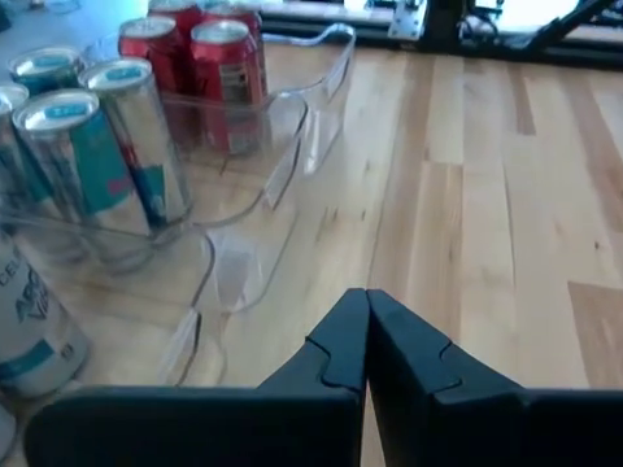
Question: What's the 3D distance the spot at [400, 299] to the spot at [466, 367] in mm? Reply in plain English.
Answer: Around 276 millimeters, point to point.

Question: What's the 3D distance the spot at [213, 199] to the bins at [248, 266] in mm? Reply in plain English.
Answer: Around 97 millimeters, point to point.

Question: What's the 3D distance the spot at [51, 366] to the spot at [545, 23] in mm? Reply in plain English.
Answer: Around 770 millimeters, point to point.

Question: What's the 3D distance the spot at [580, 104] to the spot at [194, 363] in mm? Reply in plain English.
Answer: Around 563 millimeters, point to point.

